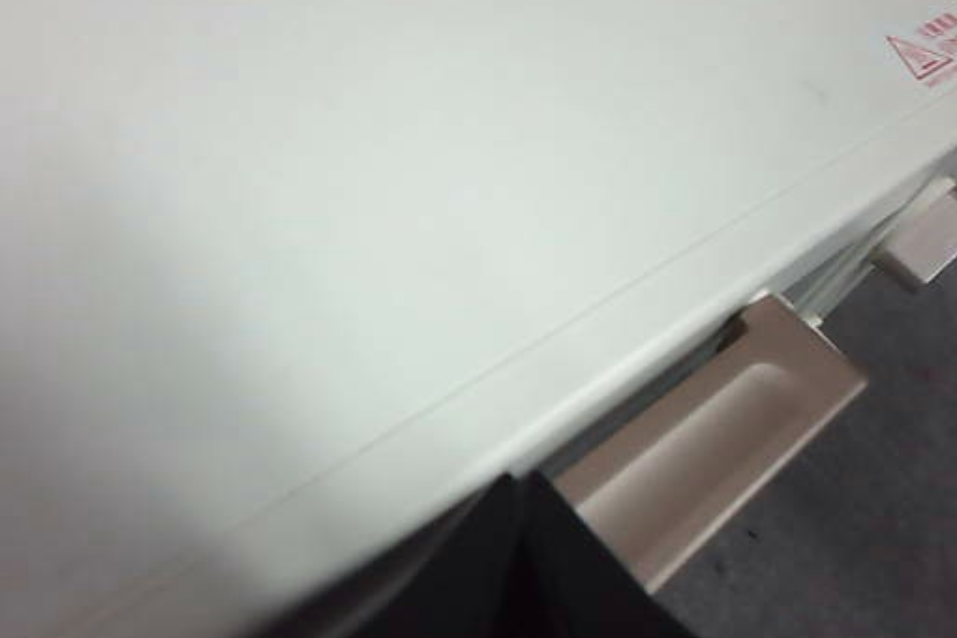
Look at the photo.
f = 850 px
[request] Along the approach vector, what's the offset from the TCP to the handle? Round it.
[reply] 1 in
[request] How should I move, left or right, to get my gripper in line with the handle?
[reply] right
